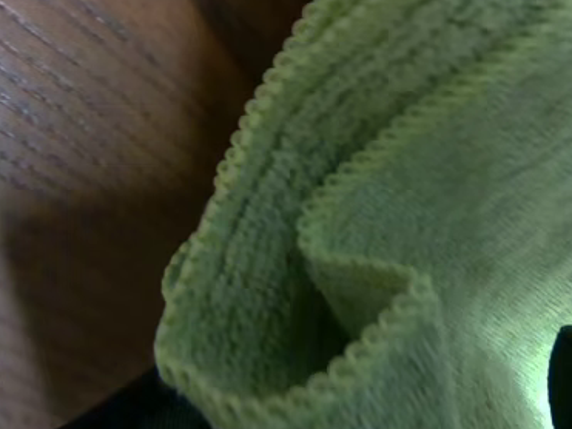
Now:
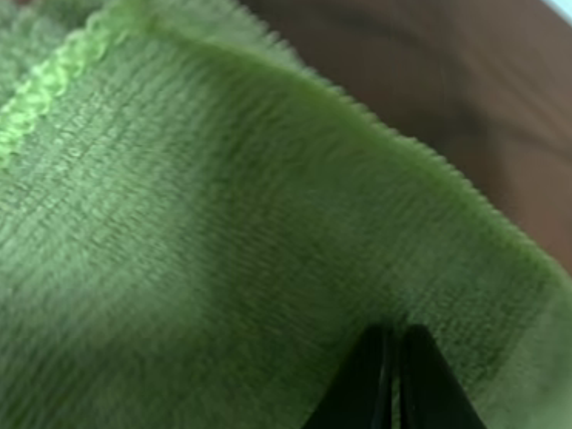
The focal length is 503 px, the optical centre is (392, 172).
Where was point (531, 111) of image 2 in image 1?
out of view
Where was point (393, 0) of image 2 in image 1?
out of view
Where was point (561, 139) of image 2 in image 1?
out of view
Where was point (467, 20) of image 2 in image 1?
out of view
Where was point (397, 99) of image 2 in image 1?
out of view
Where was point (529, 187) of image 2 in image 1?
out of view
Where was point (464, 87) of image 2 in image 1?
out of view
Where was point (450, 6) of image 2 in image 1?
out of view
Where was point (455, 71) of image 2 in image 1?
out of view
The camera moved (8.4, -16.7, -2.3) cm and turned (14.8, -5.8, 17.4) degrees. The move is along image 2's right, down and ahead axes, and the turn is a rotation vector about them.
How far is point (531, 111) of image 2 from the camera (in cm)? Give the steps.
Same point in image 1: out of view, so can't triangulate
Depth by eye: about 23.9 cm
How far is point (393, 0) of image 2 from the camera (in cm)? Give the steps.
Same point in image 1: out of view, so can't triangulate
Depth by eye: about 20.8 cm
